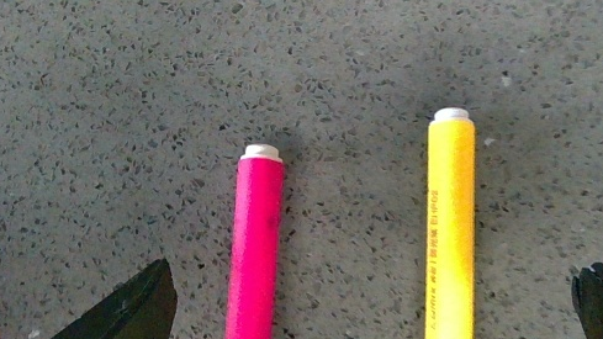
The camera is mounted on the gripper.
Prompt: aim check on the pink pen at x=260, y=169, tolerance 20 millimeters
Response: No.

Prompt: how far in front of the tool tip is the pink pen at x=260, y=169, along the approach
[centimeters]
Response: 6.2 centimeters.

